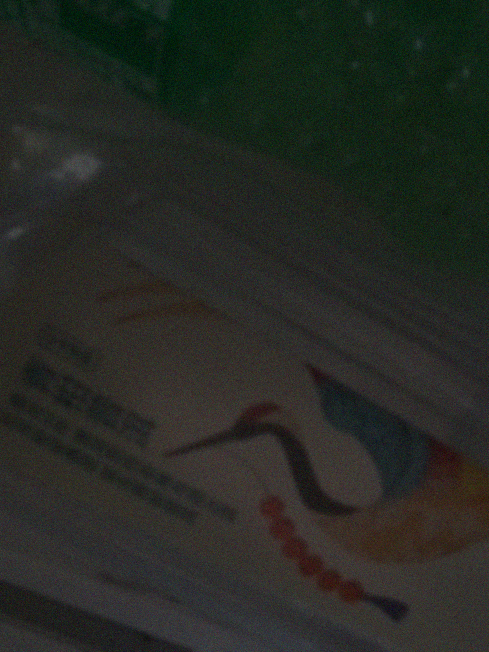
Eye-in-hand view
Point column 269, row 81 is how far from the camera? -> Estimated at 3.6 inches.
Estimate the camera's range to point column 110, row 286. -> I'd estimate 3.6 inches.
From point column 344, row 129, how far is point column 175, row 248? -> I'd say 1.0 inches.
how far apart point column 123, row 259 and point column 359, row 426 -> 1.4 inches or so.
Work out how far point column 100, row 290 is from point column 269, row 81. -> I get 1.3 inches.
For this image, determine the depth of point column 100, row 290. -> Looks like 3.6 inches.
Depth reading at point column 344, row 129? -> The camera is 3.7 inches from point column 344, row 129.
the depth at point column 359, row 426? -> The depth is 3.7 inches.
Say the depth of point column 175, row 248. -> Roughly 3.7 inches from the viewpoint.
